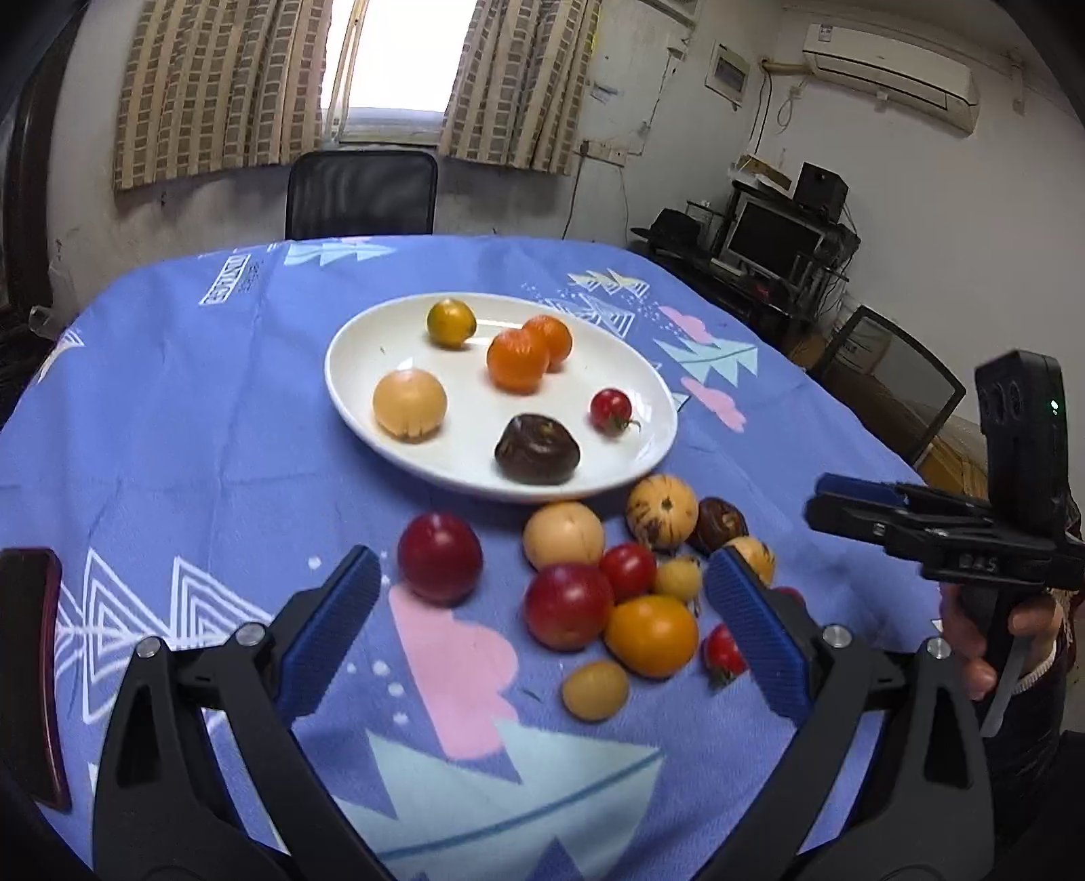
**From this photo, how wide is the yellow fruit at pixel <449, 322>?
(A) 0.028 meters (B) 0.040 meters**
B

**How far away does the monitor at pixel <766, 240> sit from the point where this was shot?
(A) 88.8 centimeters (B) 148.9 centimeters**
B

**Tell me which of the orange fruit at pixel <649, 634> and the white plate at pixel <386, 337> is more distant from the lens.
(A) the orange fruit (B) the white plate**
B

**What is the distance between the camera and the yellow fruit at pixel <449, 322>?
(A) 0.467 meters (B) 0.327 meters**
B

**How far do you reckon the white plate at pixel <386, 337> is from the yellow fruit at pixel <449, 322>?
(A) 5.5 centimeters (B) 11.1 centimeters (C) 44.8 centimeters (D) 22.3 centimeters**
A

